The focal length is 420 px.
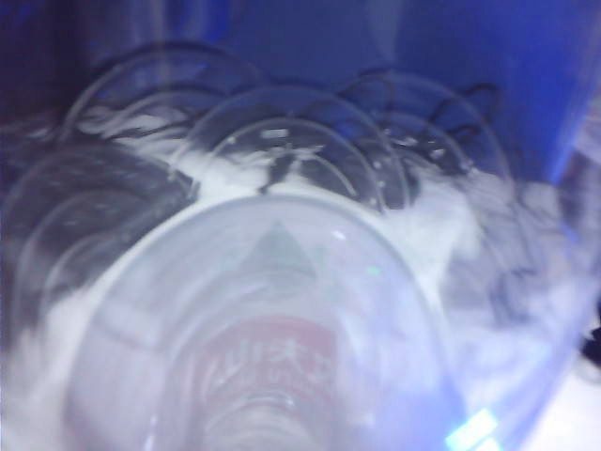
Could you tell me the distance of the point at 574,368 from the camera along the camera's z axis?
0.24m

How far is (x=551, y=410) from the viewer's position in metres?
0.22

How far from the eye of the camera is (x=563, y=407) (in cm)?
21.8
